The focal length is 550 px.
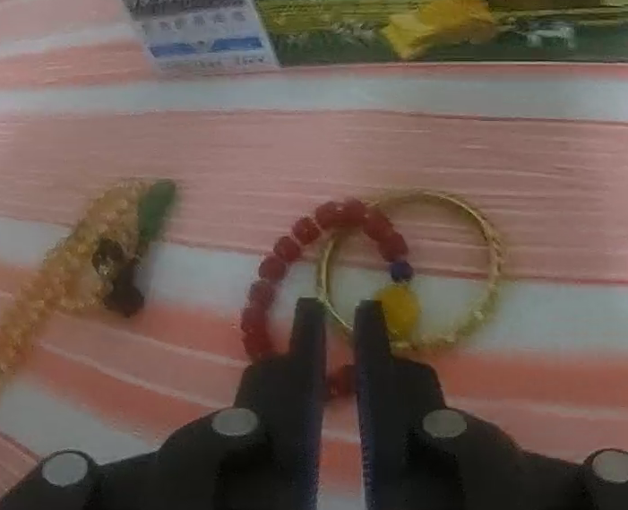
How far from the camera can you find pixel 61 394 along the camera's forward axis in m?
0.201

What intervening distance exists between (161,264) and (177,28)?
0.450 ft

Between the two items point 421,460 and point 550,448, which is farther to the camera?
point 550,448

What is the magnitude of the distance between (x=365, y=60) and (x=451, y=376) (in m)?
0.166

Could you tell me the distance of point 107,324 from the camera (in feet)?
0.708

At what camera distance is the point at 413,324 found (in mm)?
176

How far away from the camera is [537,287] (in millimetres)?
174

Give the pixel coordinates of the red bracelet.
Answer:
(270, 291)

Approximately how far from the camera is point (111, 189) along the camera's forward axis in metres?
0.262

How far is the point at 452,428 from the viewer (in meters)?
0.079

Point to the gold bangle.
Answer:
(480,255)

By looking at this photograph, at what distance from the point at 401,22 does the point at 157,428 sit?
0.658 ft

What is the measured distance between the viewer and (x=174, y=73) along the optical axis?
30.9 centimetres

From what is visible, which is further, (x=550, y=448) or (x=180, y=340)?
(x=180, y=340)

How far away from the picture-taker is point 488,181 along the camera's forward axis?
0.204 metres

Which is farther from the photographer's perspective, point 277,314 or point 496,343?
point 277,314

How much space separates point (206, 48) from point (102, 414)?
0.650 ft

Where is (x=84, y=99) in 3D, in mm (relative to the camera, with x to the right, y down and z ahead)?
(-151, -97, 327)

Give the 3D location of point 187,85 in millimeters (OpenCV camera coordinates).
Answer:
(-74, -96, 300)
